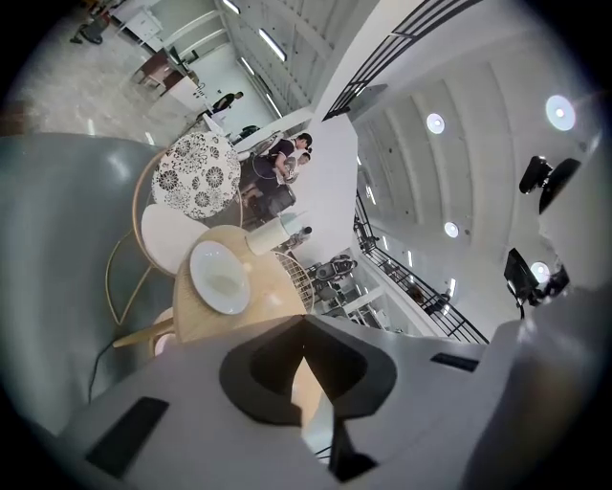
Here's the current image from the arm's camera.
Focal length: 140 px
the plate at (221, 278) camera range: 9.8 in
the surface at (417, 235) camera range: 190.3 in
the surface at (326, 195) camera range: 143.5 in
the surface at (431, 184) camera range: 139.8 in
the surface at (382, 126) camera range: 149.3 in
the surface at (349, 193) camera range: 147.9 in
